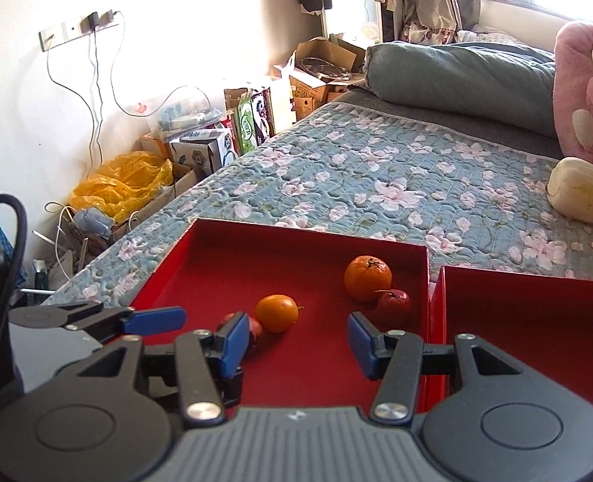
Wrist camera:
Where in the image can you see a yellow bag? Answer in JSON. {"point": [130, 183]}
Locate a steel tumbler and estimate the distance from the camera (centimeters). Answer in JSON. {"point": null, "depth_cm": null}
